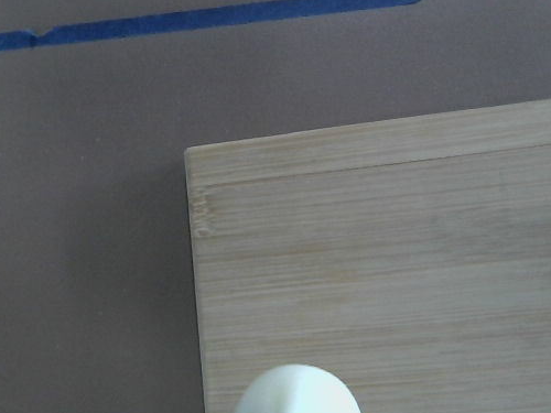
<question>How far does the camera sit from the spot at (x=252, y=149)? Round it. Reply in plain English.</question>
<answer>The camera is 23 cm from the spot at (x=252, y=149).</answer>
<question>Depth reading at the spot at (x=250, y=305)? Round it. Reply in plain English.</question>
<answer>That's 23 cm.</answer>
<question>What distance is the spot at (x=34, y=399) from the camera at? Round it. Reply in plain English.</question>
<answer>That's 25 cm.</answer>
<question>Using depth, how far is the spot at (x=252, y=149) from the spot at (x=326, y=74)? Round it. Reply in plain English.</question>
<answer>approx 5 cm</answer>
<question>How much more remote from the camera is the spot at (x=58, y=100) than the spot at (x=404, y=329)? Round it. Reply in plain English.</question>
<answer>4 cm behind.</answer>
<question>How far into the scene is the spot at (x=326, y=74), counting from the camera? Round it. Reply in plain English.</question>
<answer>Somewhere near 25 cm.</answer>
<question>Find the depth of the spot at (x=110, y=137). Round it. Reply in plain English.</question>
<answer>It's 25 cm away.</answer>
